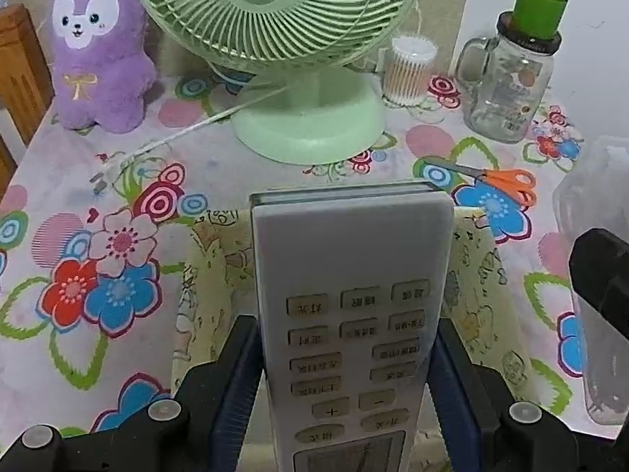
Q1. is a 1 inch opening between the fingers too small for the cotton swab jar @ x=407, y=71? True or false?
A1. True

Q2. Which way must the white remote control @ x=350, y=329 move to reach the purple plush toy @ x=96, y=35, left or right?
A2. left

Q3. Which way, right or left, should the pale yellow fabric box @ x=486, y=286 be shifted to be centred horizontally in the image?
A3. left

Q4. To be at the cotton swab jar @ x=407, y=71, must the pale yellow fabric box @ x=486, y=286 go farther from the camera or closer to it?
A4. farther

